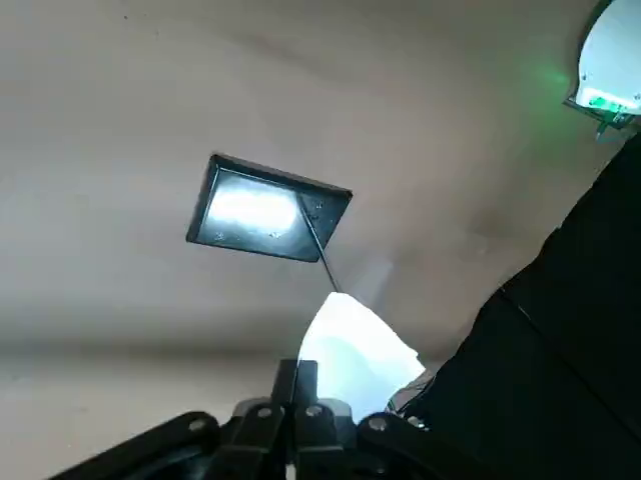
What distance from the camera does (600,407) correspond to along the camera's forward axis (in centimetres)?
72.4

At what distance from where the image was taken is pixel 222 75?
0.427 m

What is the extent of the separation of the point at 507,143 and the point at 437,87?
0.177 metres

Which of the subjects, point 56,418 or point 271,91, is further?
point 56,418

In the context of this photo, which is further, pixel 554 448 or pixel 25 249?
pixel 554 448

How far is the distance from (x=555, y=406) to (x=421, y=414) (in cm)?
35.2

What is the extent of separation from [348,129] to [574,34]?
342 millimetres

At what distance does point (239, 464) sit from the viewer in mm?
79

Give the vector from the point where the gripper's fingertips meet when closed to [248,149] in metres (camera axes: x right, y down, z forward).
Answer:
(-0.083, -0.171, 0.333)

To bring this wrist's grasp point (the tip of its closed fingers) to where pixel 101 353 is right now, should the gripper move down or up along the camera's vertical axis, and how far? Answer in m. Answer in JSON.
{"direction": "down", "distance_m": 0.126}

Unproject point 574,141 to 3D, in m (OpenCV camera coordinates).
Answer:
(0.429, -0.171, 0.654)

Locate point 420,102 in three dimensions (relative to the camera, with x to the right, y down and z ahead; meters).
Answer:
(0.132, -0.188, 0.520)

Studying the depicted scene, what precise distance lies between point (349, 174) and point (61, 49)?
35.5 cm

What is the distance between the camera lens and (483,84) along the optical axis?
533mm

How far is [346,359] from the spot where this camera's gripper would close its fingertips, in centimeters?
2.6

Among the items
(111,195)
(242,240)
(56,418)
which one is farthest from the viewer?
(56,418)

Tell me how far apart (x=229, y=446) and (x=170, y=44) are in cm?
41.8

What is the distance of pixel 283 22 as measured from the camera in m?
0.413

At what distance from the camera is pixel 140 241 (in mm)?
519

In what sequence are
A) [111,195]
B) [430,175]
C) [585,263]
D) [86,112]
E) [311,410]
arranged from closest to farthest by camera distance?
[311,410] < [86,112] < [111,195] < [430,175] < [585,263]

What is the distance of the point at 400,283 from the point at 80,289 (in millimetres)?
527

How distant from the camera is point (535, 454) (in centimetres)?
80.5

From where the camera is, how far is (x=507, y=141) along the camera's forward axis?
1.996ft

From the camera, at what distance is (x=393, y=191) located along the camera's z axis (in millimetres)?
600

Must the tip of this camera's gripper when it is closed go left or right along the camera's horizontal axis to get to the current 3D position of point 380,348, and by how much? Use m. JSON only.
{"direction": "right", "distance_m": 0.035}

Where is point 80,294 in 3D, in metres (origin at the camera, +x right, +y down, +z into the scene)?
(-0.340, 0.074, 0.542)
